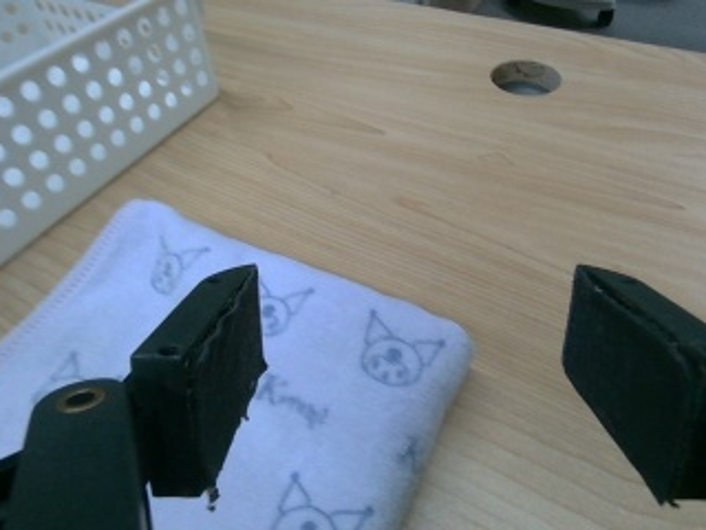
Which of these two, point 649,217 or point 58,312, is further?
point 649,217

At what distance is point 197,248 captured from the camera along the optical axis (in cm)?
20.2

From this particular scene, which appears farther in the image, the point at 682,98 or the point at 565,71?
the point at 565,71

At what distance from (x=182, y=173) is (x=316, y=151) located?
83 mm

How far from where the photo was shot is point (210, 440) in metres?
0.072

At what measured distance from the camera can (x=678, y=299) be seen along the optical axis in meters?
0.210

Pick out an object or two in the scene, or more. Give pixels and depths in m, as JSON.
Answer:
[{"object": "perforated basket", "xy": [38, 122], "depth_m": 0.241}, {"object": "towel", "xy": [325, 365], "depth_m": 0.166}]

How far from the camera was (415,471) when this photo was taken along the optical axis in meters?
0.151

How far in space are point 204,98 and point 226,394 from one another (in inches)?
11.77

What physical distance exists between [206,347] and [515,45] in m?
0.382

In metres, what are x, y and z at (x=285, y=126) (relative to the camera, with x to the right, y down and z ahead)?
(-0.044, -0.091, 0.319)

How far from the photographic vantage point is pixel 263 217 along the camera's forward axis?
0.264 metres

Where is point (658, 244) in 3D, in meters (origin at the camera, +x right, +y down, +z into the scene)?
(0.152, -0.010, 0.231)

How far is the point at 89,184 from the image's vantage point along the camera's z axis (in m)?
0.281

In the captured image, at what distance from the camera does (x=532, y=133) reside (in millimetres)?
296

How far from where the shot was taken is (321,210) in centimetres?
26.4

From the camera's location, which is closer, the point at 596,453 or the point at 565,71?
the point at 596,453
